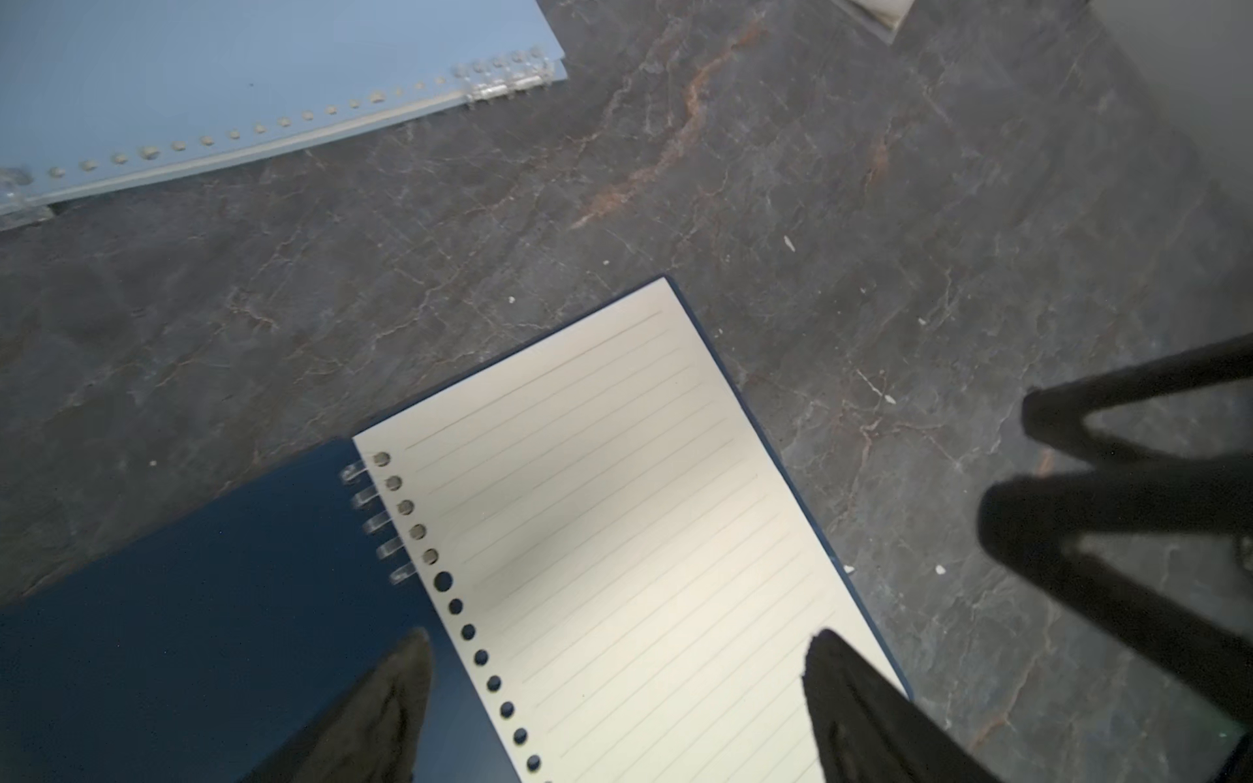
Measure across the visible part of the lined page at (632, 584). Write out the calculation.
Actual size ~ 14.8 cm
Edges: (467, 670), (796, 501)
Size in the image = sqrt((796 - 467)**2 + (670 - 501)**2) = 370 px
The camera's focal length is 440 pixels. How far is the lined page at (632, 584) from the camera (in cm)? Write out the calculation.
Depth = focal length * actual size / size in the image = 440 * 14.8 / 370 = 17.6 cm
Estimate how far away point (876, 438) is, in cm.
21.3
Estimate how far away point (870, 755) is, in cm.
7.2
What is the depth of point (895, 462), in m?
0.213
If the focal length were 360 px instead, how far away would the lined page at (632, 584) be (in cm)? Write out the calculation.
Depth = focal length * actual size / size in the image = 360 * 14.8 / 370 = 14.4 cm
